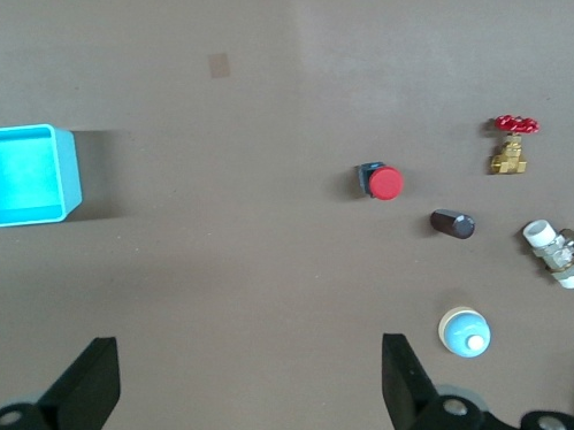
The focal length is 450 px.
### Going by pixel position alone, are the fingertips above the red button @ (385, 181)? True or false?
False.

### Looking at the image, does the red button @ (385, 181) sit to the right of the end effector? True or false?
true

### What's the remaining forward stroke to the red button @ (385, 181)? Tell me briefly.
The remaining forward travel before the fingers are even with the red button @ (385, 181) is 34.7cm.

